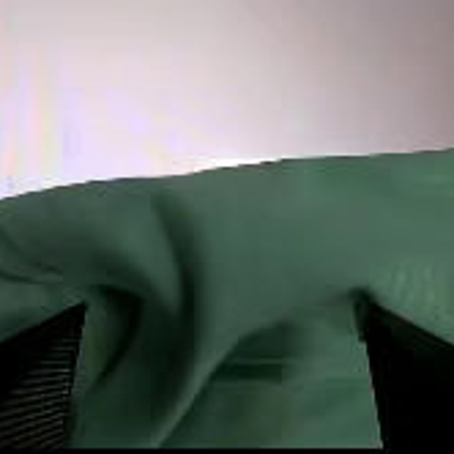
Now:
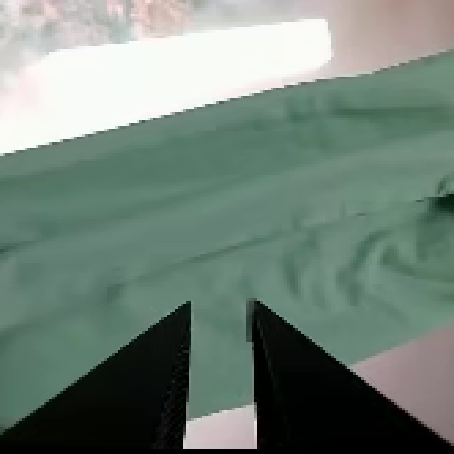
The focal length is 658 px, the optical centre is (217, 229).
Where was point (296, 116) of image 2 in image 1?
out of view
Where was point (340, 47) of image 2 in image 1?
out of view
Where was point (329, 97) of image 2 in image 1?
out of view
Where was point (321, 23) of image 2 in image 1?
out of view
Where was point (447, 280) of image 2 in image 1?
out of view
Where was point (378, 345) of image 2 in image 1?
out of view
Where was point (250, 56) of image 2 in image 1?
out of view
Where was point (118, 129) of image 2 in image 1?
out of view
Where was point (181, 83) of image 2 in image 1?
out of view
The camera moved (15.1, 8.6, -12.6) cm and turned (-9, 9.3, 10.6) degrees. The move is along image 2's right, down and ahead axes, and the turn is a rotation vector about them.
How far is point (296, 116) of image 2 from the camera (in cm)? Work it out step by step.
In image 1: out of view, so can't triangulate
Estimated depth: about 40.0 cm
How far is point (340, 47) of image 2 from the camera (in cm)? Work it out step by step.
In image 1: out of view, so can't triangulate
Estimated depth: about 41.2 cm
